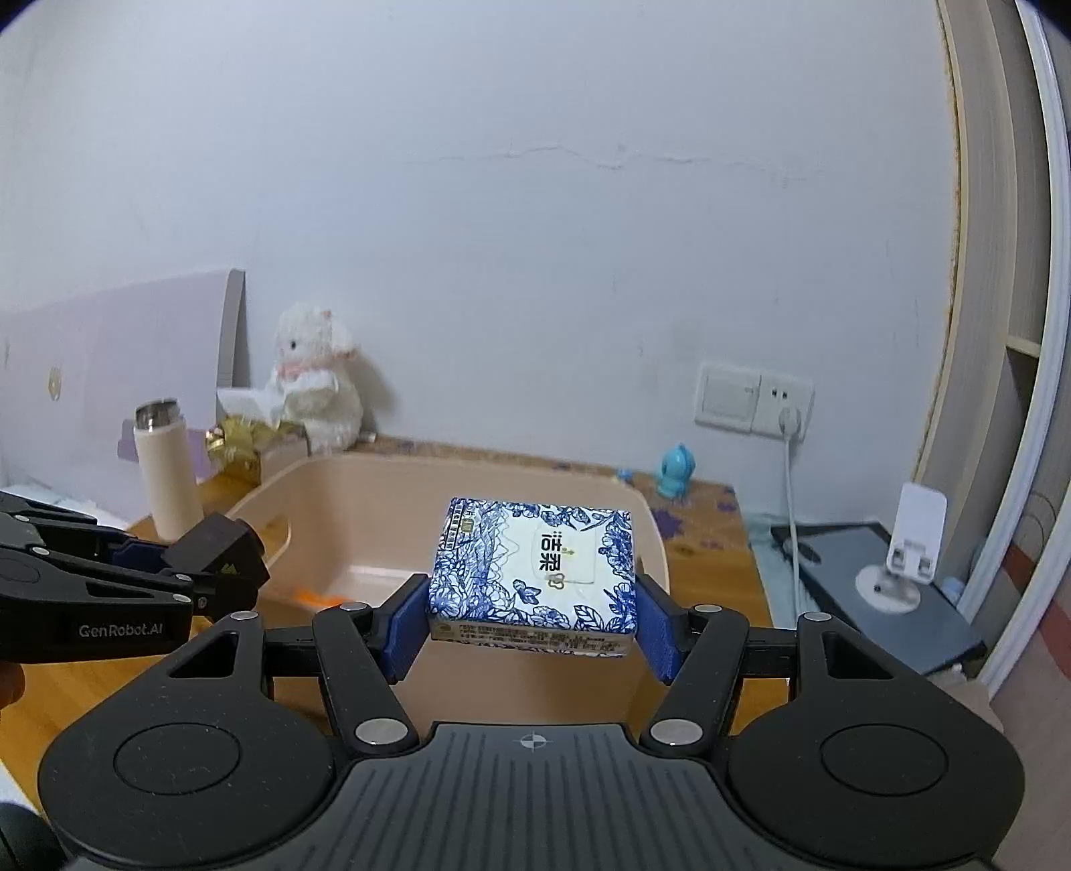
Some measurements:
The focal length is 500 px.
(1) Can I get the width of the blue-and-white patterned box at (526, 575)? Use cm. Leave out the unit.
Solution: 5.5
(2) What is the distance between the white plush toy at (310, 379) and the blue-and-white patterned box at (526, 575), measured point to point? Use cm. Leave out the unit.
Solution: 63.6
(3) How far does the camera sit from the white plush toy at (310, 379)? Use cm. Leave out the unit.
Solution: 66.0
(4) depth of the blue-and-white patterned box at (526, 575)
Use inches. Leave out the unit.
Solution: 5.3
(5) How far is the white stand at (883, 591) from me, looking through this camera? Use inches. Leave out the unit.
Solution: 20.0
